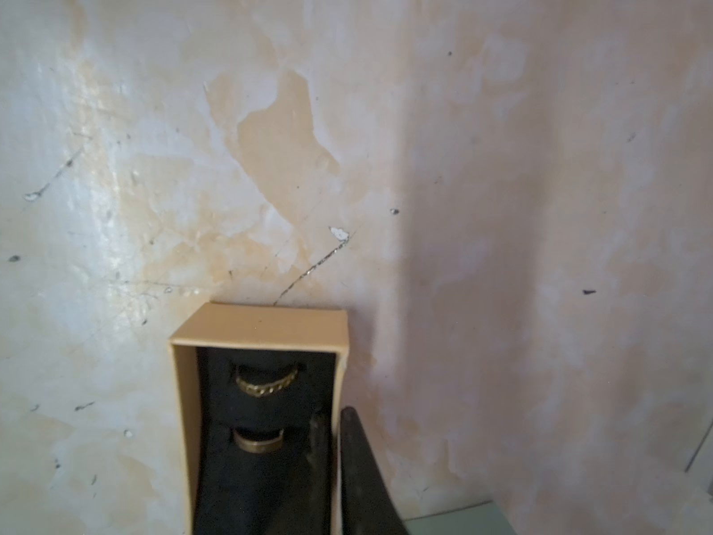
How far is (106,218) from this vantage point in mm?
85

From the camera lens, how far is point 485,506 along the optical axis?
6.34 inches

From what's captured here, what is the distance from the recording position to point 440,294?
12.2cm

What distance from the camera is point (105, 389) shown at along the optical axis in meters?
0.098

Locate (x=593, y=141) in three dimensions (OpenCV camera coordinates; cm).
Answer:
(9.1, -4.5, 12.2)

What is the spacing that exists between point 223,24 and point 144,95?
29mm

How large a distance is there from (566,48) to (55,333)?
0.194m

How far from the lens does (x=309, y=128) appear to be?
0.306 feet

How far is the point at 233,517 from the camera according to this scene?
9.4 cm

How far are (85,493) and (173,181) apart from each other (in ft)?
0.374

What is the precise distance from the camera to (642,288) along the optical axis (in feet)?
0.490

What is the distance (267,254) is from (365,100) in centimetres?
5.7

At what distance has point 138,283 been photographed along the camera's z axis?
0.092 m

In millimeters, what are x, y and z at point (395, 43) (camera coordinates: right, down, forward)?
(12, -66, 94)

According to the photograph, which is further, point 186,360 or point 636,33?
point 636,33

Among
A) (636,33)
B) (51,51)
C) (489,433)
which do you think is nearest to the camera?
(51,51)

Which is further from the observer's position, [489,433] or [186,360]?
[489,433]
